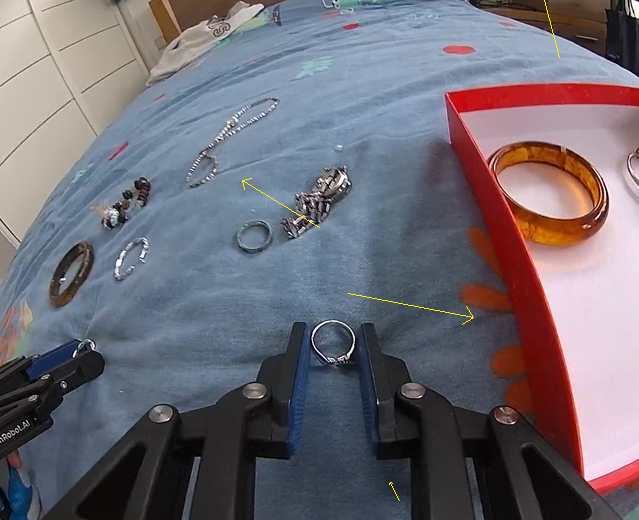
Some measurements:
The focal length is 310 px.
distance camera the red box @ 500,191 around 101 millimetres
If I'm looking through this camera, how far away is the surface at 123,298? around 184 millimetres
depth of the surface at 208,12 around 1216 millimetres
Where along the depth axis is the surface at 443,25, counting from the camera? around 426 millimetres
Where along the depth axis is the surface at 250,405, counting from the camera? around 72 millimetres
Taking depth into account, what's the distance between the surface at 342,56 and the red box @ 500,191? around 389 millimetres
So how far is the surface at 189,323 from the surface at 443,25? around 631 millimetres
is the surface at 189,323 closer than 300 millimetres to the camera yes
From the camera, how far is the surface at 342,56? around 377 millimetres
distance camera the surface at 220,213 around 197 millimetres
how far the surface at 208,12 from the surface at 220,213 around 1779 millimetres
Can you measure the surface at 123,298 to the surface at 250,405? around 165 millimetres
